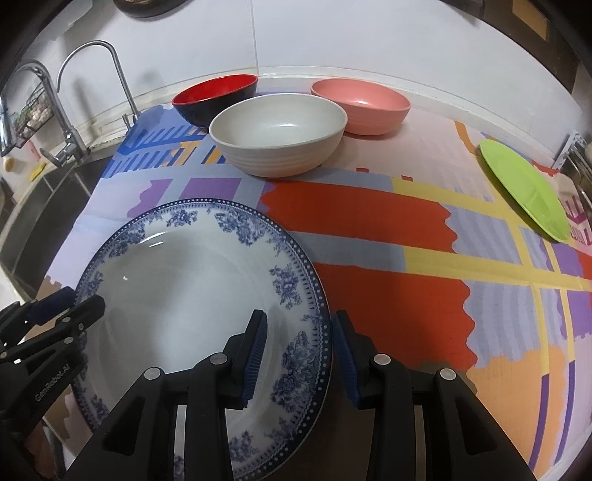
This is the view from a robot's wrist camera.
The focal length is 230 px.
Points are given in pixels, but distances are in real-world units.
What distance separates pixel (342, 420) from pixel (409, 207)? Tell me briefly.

Just about 18.0 cm.

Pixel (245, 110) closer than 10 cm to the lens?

No

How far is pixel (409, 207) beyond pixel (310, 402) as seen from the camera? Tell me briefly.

Pixel (409, 207) sits 10.2 cm further back.

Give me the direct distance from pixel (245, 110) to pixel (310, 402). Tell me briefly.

Estimated: 26.7 cm.

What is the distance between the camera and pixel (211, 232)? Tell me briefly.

Looks like 15.8 cm.

